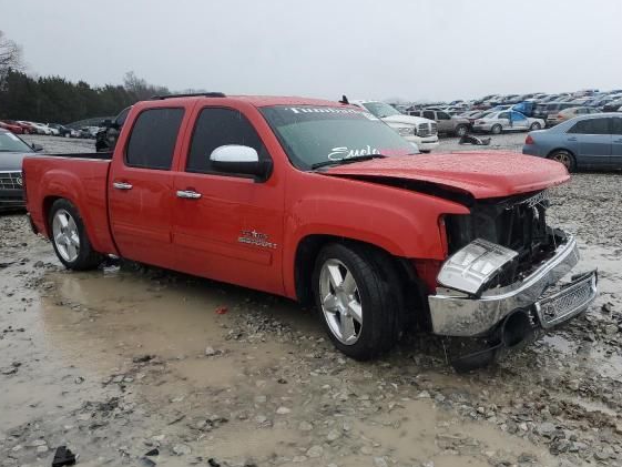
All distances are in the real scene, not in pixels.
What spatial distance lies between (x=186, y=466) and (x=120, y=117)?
1318 centimetres

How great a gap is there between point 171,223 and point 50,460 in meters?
2.32

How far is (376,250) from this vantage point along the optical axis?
3.79m

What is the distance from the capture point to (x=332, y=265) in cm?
397

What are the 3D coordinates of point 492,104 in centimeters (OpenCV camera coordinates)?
(1874, -1326, 6144)

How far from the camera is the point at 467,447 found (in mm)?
3015

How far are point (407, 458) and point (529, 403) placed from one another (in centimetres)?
88

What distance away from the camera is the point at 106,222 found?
5799mm

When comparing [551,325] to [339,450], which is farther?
[551,325]

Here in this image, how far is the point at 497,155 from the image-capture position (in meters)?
4.59

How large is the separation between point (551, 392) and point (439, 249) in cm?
107

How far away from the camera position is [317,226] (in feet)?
12.8

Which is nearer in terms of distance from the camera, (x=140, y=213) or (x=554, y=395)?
(x=554, y=395)

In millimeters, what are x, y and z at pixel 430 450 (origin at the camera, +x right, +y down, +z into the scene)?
(598, 1085, 3009)

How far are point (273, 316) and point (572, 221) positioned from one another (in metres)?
5.58

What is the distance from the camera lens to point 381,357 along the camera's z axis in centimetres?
400

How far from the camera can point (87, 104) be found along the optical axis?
258ft

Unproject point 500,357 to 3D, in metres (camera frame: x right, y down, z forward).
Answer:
(1.23, 0.80, 3.87)

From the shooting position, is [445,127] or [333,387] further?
[445,127]

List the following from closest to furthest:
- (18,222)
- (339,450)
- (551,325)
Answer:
(339,450) → (551,325) → (18,222)

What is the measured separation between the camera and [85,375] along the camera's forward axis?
13.3 ft

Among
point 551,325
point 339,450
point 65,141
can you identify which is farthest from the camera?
point 65,141

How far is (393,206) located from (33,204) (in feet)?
15.9
